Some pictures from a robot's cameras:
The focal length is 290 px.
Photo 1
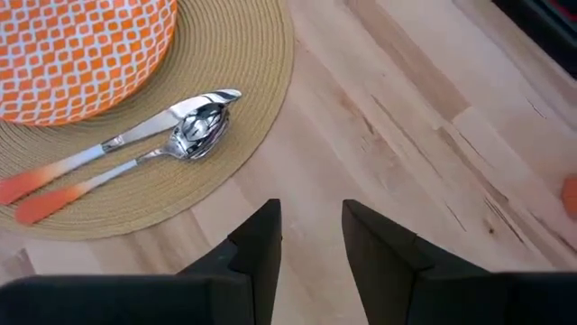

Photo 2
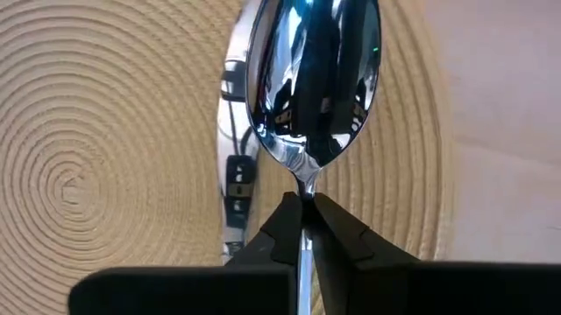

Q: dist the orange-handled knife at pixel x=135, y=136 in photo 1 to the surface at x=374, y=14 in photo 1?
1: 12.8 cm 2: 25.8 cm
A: 2
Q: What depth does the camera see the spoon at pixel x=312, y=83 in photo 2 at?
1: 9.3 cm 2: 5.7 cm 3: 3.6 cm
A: 1
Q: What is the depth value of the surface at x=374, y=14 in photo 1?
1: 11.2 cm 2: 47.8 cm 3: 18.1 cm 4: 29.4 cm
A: 4
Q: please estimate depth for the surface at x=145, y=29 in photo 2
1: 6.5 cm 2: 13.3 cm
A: 2
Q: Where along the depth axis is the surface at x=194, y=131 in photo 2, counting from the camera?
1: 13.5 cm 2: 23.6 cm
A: 1
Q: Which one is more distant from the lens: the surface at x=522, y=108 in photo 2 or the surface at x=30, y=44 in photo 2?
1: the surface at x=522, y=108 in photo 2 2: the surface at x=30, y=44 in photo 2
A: 2
